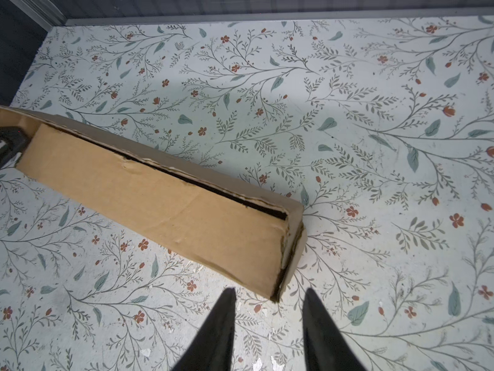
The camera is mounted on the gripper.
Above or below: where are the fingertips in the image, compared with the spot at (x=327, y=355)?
In the image, the fingertips are above the spot at (x=327, y=355).
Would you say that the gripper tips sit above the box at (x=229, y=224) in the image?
No.
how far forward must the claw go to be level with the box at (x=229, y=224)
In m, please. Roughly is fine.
0.06m forward.
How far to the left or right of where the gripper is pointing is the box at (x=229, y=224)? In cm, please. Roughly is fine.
Around 3cm left.
